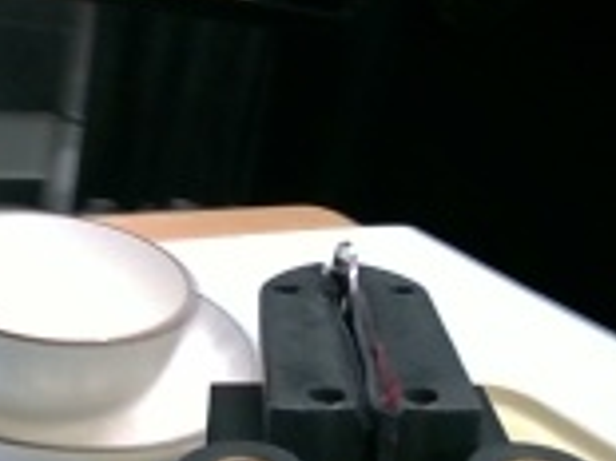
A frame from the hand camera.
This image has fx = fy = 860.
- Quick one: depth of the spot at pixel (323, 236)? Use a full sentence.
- The image puts the spot at pixel (323, 236) at a depth of 68 centimeters.
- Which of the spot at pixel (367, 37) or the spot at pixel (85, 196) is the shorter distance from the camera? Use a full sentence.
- Comparing how far the spot at pixel (367, 37) and the spot at pixel (85, 196) are from the camera, the nearer is the spot at pixel (367, 37).
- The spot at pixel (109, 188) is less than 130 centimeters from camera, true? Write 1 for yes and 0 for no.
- 0
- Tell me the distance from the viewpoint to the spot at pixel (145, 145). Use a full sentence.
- Looking through the camera, the spot at pixel (145, 145) is about 249 centimeters away.
